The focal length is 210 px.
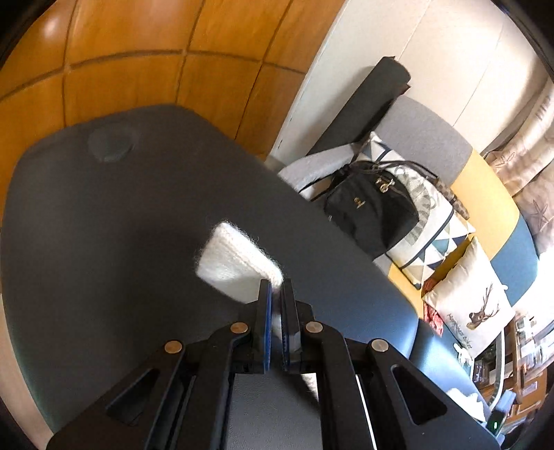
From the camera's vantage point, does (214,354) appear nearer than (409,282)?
Yes

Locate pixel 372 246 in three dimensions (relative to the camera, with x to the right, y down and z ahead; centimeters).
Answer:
(28.7, 4.8, 57.5)

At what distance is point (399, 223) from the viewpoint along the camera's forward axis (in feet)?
1.768

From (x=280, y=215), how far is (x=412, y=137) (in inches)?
27.95

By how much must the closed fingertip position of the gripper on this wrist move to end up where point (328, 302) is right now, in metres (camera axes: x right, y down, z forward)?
(0.070, 0.057, 0.123)

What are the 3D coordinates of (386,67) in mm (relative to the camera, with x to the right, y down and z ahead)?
(536, -774, 674)

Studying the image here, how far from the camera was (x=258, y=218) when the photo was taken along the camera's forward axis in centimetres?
30.4

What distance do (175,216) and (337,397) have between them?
10.57 inches

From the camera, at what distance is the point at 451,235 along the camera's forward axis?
519 millimetres

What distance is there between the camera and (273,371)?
0.177 m

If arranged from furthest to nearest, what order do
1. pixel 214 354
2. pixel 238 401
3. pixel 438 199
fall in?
pixel 438 199
pixel 238 401
pixel 214 354

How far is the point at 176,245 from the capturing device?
232 millimetres

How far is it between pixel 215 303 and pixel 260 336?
0.481 ft

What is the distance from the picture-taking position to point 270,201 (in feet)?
1.106

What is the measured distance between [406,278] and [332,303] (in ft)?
1.853

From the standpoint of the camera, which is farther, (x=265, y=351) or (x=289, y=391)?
(x=289, y=391)

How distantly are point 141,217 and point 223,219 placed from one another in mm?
114

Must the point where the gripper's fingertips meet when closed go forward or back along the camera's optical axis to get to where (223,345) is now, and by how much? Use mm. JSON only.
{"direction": "back", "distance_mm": 65}

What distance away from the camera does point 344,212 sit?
2.017 ft

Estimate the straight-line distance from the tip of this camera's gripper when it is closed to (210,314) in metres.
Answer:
0.105

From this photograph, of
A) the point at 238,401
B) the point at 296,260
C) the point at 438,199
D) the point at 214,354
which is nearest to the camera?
the point at 214,354

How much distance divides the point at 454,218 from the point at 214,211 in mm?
714

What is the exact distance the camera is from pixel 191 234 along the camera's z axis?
24.9cm

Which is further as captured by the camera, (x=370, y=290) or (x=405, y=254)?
(x=405, y=254)

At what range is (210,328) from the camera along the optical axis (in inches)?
7.33

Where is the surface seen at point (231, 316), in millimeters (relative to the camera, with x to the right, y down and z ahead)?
(-44, 88, 202)

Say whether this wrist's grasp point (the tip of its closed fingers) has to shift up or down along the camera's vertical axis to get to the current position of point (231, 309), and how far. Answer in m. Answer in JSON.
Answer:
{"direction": "down", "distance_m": 0.048}
